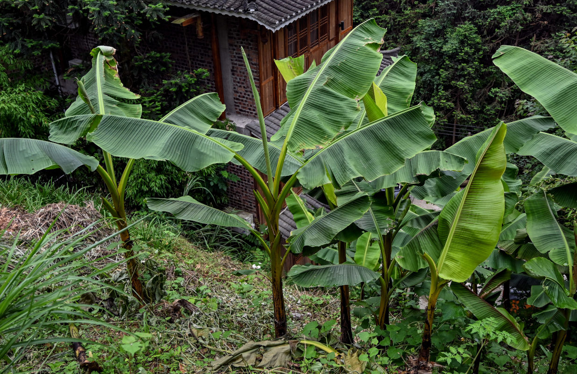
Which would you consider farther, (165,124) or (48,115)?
(48,115)

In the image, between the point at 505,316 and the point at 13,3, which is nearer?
the point at 505,316

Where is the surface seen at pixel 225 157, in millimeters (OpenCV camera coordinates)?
(-542, -253, 3869)

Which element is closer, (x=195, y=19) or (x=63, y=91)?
(x=195, y=19)

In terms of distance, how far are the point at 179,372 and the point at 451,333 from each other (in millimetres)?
2638

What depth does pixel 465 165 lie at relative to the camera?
4.50 meters

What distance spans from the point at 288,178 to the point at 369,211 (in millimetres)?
893

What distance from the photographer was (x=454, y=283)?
440 centimetres

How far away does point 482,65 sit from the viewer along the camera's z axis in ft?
58.4

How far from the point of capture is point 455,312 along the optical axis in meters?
4.30

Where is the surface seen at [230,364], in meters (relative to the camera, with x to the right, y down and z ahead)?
(-0.51, 1.55, 3.91)

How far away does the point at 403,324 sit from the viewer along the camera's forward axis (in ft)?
15.2

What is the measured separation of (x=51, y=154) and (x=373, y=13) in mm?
20957

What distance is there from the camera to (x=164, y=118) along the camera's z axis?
459 cm

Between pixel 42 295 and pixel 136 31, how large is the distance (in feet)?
27.7

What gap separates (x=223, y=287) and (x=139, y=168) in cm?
468

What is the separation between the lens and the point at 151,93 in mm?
10414

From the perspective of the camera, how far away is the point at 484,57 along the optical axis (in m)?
18.7

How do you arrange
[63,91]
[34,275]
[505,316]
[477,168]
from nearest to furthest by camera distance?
[34,275]
[477,168]
[505,316]
[63,91]

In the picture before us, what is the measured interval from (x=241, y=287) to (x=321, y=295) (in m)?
1.73

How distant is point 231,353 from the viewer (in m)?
4.08

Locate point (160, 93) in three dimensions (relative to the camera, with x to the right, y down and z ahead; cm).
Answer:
(-295, -216, 1030)

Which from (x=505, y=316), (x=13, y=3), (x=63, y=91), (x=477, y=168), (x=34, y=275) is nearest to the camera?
(x=34, y=275)
